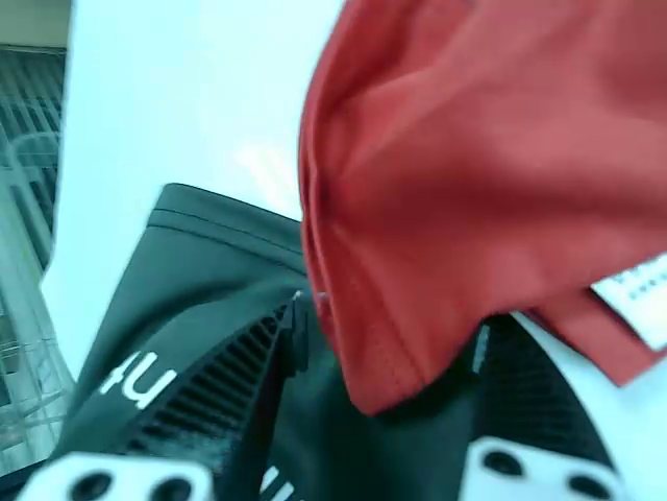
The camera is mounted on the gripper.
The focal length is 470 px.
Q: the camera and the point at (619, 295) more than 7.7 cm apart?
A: yes
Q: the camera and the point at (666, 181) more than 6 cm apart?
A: yes
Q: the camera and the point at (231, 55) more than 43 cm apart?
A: no
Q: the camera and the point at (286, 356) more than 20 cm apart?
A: no
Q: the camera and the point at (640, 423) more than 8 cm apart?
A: yes
